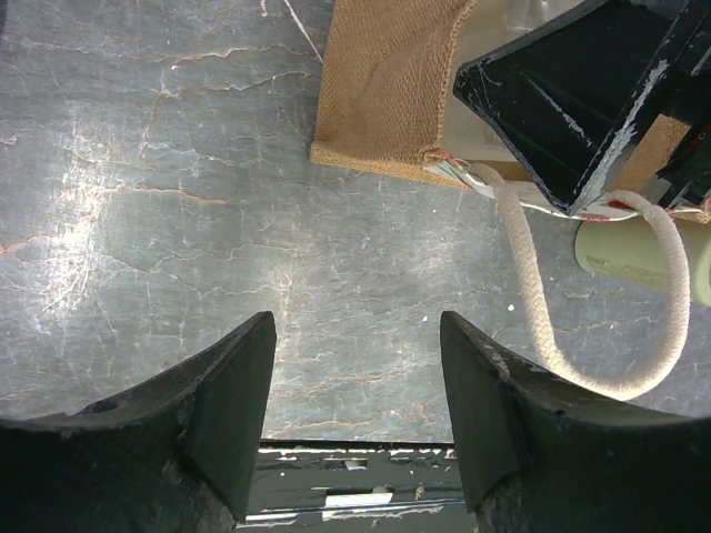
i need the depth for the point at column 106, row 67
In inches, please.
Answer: It's about 10.1in away.
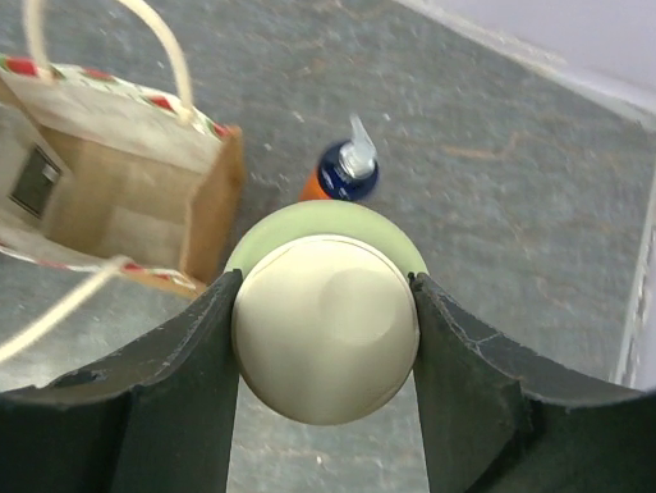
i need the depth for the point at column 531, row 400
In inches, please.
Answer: It's about 2.4in away.
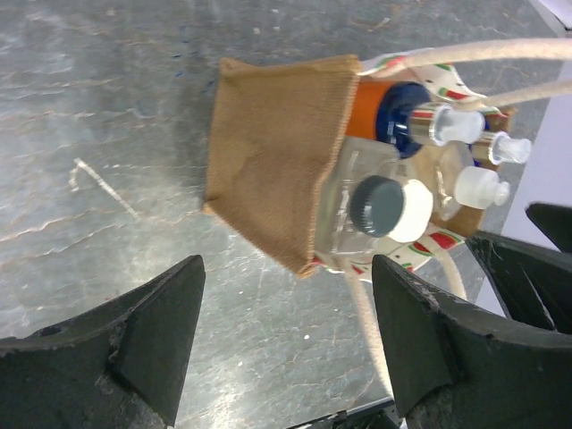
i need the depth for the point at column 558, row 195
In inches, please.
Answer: It's about 26.9in away.
